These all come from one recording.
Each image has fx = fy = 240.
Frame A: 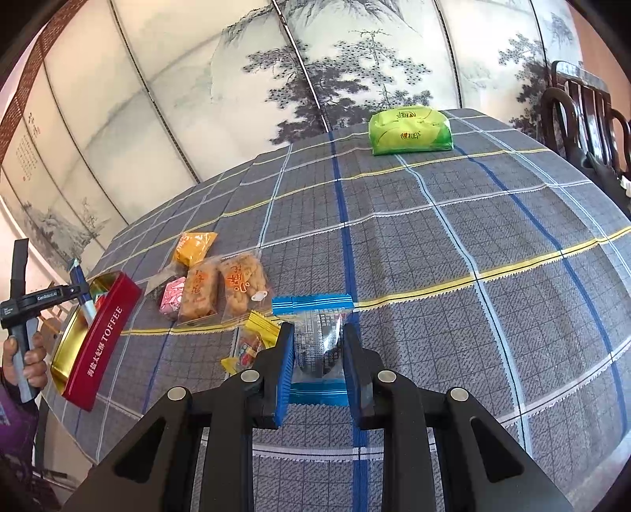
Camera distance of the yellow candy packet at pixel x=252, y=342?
~16.7 cm.
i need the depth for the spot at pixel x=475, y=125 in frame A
~36.5 cm.
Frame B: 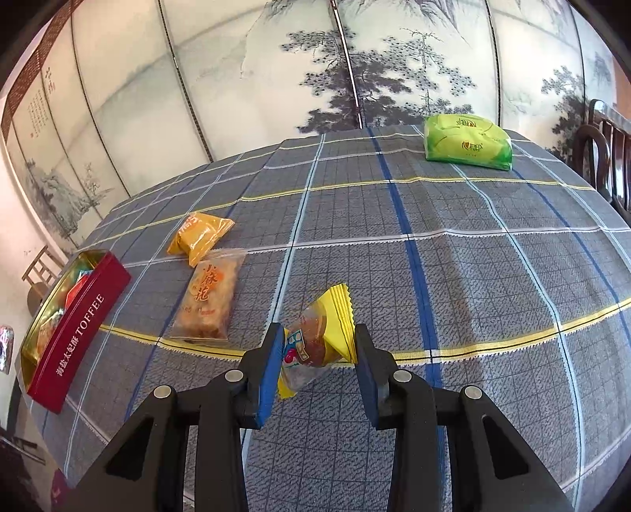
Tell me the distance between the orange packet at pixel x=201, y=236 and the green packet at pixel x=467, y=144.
~35.8 cm.
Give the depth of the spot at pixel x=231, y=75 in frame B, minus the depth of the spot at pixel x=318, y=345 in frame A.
39.4 cm.
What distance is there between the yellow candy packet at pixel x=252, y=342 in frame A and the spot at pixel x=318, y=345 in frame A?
~7.6 cm.
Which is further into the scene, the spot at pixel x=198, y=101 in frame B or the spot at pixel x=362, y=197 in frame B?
The spot at pixel x=198, y=101 in frame B.
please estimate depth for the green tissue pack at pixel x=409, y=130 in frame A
~31.3 cm.
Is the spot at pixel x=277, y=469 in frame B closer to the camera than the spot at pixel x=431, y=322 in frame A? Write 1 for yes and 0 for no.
1
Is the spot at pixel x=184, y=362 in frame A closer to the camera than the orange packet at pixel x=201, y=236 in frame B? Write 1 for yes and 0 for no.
1
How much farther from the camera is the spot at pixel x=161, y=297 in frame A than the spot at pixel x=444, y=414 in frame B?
21.5 cm.
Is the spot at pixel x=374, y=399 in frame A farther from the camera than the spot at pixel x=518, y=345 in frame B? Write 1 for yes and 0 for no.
0
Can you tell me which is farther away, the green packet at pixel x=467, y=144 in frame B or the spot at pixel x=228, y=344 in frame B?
The green packet at pixel x=467, y=144 in frame B.
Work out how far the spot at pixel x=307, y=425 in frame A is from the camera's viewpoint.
~13.5 cm.
